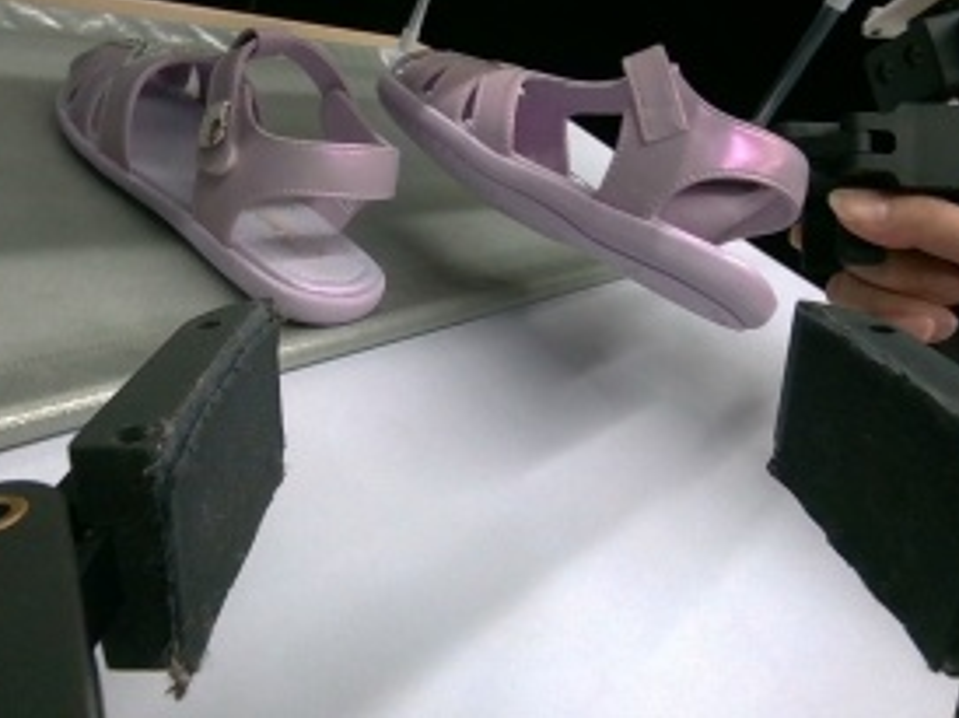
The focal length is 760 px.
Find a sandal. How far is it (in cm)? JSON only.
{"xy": [257, 190], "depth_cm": 23.9}
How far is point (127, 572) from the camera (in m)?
0.067
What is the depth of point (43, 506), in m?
0.063
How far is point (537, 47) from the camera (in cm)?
145.8
